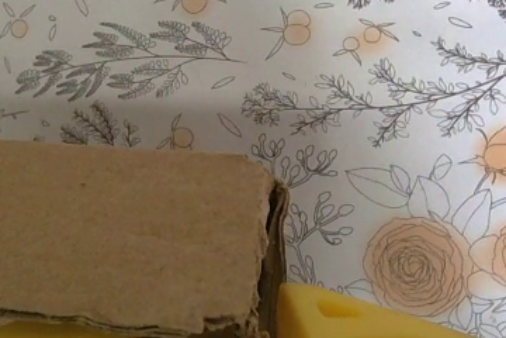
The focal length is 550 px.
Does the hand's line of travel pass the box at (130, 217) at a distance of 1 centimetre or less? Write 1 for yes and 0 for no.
0
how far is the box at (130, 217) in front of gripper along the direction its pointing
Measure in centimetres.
0.6
